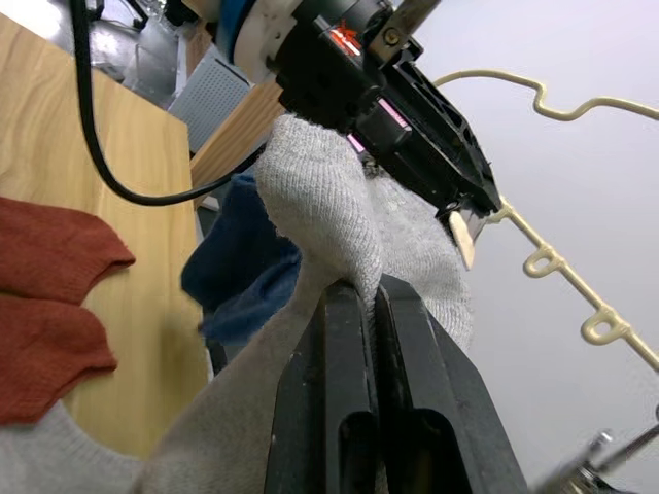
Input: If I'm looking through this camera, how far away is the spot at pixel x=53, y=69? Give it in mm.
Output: I'd say 427 mm.
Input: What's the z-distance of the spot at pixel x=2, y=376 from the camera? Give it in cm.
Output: Estimated at 22.7 cm.
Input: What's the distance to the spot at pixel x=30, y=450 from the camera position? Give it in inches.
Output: It's 8.6 in away.
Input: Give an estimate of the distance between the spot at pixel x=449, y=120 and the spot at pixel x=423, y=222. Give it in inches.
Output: Roughly 1.8 in.
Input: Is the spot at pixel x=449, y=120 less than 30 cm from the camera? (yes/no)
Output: Yes.
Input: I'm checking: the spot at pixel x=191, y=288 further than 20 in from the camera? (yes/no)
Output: No.
